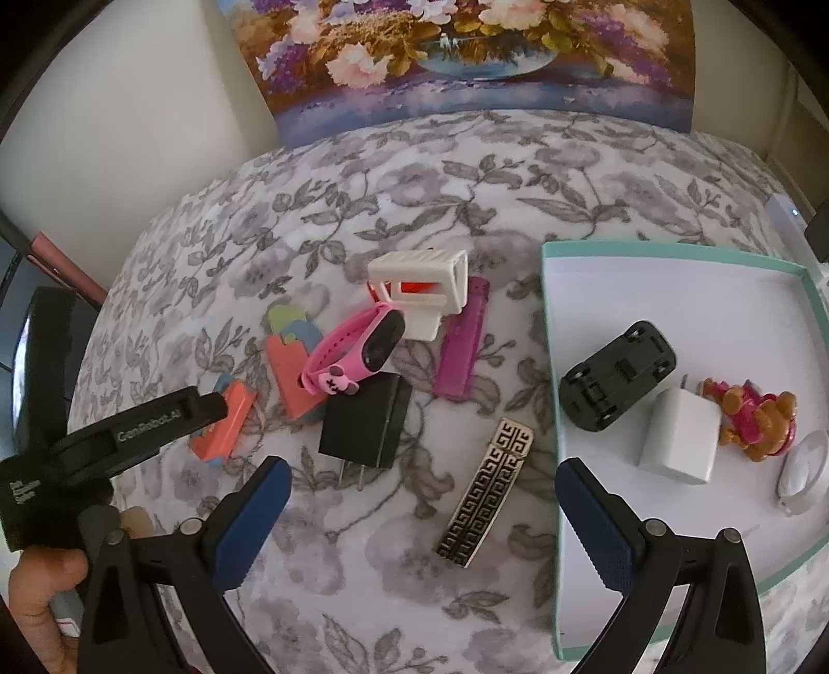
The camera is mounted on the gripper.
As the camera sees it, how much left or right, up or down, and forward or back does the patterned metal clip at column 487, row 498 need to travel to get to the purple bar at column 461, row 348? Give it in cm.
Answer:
Left by 0.9 centimeters / up by 7.6 centimeters / forward by 4.0 centimeters
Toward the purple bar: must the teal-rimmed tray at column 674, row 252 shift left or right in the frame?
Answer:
Left
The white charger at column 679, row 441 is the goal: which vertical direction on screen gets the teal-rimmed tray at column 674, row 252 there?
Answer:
Down
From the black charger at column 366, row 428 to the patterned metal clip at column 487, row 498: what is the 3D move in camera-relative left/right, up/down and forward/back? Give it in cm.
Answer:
Right by 6.2 centimeters / down by 3.3 centimeters / back by 1.7 centimeters
